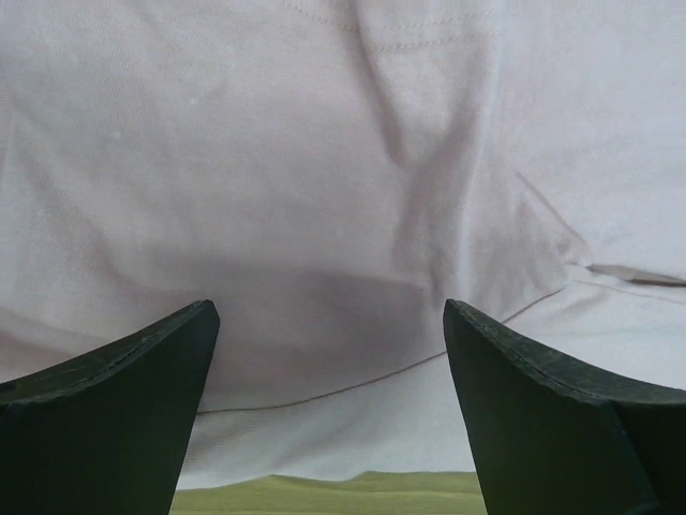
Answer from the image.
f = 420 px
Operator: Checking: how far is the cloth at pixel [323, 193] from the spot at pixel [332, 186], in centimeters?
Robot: 0.5 cm
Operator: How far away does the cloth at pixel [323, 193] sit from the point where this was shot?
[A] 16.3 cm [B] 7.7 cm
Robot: [A]
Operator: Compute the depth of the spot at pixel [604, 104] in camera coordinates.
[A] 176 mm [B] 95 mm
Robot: [A]
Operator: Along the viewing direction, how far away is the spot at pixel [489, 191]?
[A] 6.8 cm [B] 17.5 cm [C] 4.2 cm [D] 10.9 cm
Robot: [B]
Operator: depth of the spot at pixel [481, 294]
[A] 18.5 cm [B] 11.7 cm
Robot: [A]
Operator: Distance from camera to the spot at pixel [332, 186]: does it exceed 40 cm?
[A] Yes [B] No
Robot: [B]
